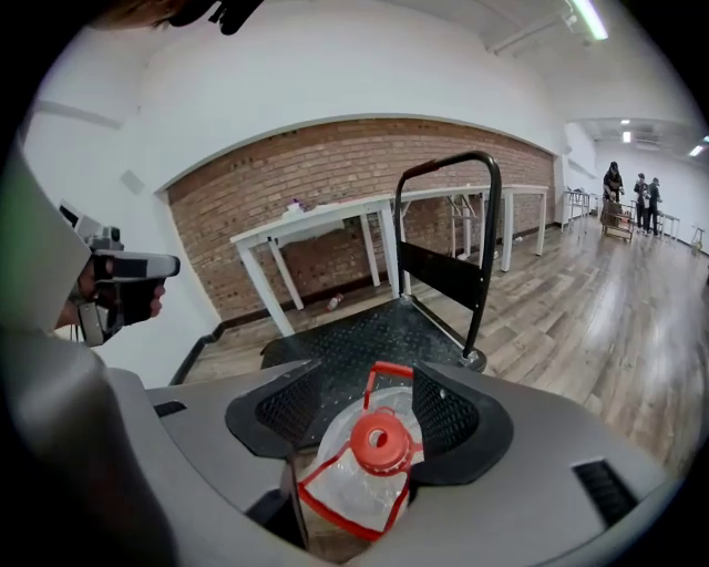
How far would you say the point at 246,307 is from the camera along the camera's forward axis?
138.1 cm

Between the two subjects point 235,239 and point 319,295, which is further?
point 319,295

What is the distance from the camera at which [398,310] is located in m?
0.88

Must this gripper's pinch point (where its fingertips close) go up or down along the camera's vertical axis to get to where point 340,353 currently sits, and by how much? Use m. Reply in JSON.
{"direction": "down", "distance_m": 0.258}

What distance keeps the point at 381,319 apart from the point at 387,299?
487 millimetres

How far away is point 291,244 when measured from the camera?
1.28 meters

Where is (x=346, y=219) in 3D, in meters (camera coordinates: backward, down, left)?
(-1.311, -0.515, 0.135)

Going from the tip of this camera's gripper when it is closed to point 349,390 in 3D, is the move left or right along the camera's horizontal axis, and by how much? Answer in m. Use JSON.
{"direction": "left", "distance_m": 0.040}

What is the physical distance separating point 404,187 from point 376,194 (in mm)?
273

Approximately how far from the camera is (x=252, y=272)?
760mm

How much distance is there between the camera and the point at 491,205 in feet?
1.00

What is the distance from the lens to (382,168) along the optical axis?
121.7 cm

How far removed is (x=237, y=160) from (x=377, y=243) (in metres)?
1.33

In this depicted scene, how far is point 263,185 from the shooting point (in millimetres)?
1055

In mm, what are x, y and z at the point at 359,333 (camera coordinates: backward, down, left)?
(-786, 246, 16)

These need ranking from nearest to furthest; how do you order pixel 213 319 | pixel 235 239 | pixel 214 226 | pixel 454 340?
pixel 454 340 < pixel 235 239 < pixel 214 226 < pixel 213 319

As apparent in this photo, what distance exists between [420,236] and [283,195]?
1.25 m

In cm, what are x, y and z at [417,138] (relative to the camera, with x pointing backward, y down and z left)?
(-116.5, -126.9, -47.7)

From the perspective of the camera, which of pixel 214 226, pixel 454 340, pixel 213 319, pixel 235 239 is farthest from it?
pixel 213 319

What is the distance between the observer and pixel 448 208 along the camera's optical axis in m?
1.48

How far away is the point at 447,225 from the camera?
154.6 cm

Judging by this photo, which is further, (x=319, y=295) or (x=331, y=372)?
(x=319, y=295)

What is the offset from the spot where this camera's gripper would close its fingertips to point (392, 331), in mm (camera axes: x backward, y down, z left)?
(-644, 173, -145)

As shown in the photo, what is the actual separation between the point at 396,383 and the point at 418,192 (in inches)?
34.51

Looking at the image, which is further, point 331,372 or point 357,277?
point 357,277

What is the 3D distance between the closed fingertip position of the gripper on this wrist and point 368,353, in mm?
610

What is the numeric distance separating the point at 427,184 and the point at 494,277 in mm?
1021
